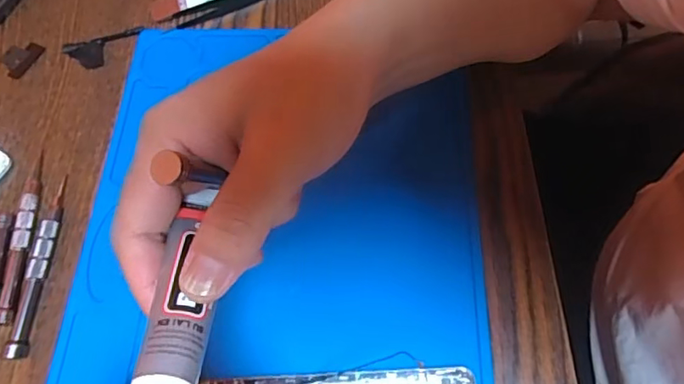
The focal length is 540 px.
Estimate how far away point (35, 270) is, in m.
0.302
